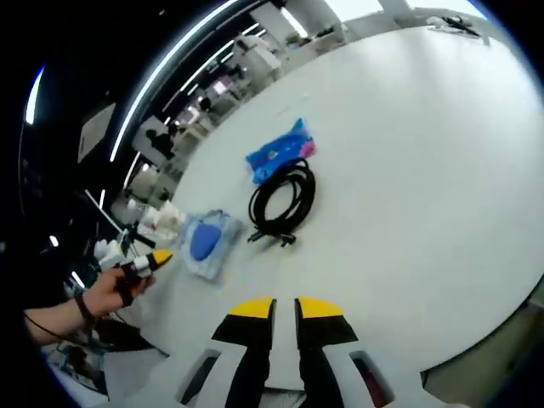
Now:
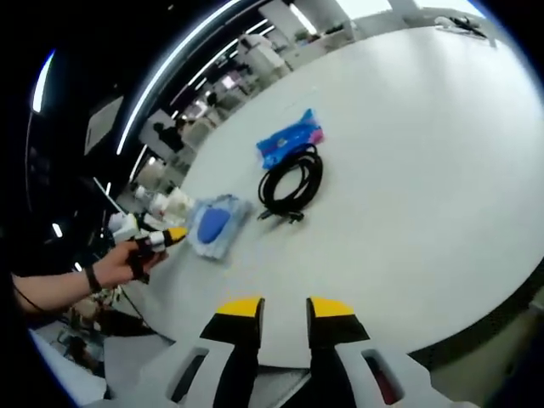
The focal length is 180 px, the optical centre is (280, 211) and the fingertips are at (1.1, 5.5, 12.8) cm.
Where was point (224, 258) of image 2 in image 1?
[217, 278]
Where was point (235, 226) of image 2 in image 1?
[227, 245]
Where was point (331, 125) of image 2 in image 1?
[322, 132]
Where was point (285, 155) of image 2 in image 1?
[275, 170]
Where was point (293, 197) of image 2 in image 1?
[285, 217]
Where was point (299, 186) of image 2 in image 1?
[291, 205]
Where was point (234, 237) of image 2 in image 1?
[226, 256]
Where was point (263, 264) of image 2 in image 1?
[256, 287]
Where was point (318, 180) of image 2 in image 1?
[310, 199]
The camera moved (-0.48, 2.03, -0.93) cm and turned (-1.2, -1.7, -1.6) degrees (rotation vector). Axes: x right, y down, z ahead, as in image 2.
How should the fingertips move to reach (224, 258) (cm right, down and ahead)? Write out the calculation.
In image 1: (217, 278)
Lens distortion: too large to triangulate
Depth by eye ≈ 26.2 cm
Right of the camera ≈ -8.6 cm
Down from the camera ≈ 7.2 cm
From the fingertips = (right, down, depth) − fingertips = (-8.6, 7.2, 26.2) − (1.1, 5.5, 12.8) = (-9.7, 1.7, 13.4) cm
Between the fingers? no
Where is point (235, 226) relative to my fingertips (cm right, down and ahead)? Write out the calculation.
In image 1: (227, 245)
Lens distortion: too large to triangulate
Depth by eye ≈ 27.4 cm
Right of the camera = (x − centre x) × depth ÷ focal length = (235 − 280) × 27.4 ÷ 180 = -6.8 cm
Down from the camera = (y − centre y) × depth ÷ focal length = (226 − 211) × 27.4 ÷ 180 = 2.3 cm
From the fingertips = (right, down, depth) − fingertips = (-6.8, 2.3, 27.4) − (1.1, 5.5, 12.8) = (-7.9, -3.2, 14.6) cm
Between the fingers? no
